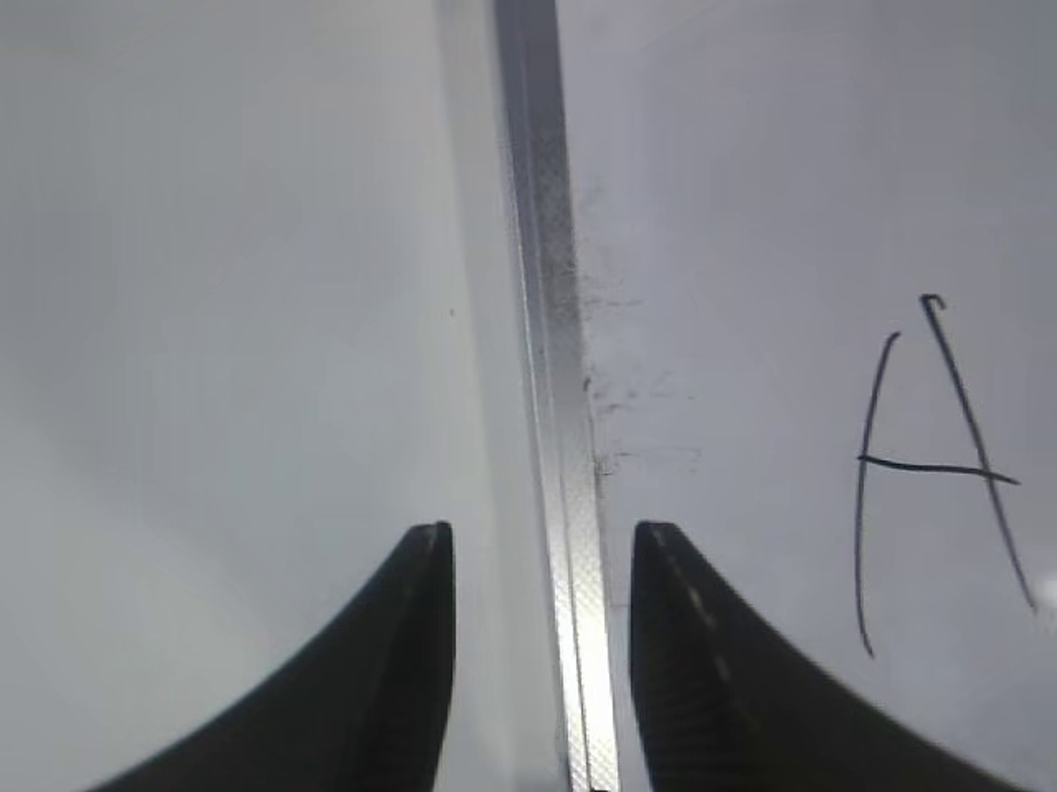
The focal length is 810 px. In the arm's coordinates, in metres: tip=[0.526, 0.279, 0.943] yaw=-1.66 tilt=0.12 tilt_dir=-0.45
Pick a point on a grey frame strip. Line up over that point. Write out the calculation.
Grey frame strip: at (570, 528)
Going straight down, the gripper lands at: (522, 374)
Error right in the image: about 0.017 m
Error up in the image: about -0.051 m
Image right, in the arm's axes = (cos(yaw), sin(yaw)) = (cos(-1.66), sin(-1.66)) = (-0.089, -0.996)
Image up, in the arm's axes = (-sin(yaw), cos(yaw)) = (0.996, -0.089)
Move = error right * image right + error up * image up = 0.017 * (-0.089, -0.996) + (-0.051) * (0.996, -0.089) = (-0.052, -0.012) m
Goal = tip + move = (0.526, 0.279) + (-0.052, -0.012) = (0.474, 0.267) m
Length of the move = sqrt((-0.052)^2 + (-0.012)^2) = 0.053 m
Already lined up (within 0.02 m)? 0.053 >= 0.02, so no
